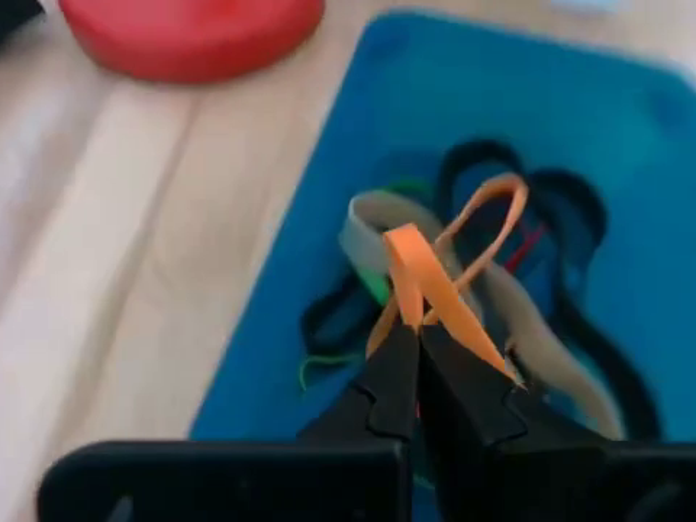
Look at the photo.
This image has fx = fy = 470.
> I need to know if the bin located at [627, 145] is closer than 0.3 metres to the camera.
yes
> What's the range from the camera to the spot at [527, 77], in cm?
The spot at [527, 77] is at a depth of 18.9 centimetres.
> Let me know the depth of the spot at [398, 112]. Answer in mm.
Looking through the camera, the spot at [398, 112] is about 218 millimetres away.
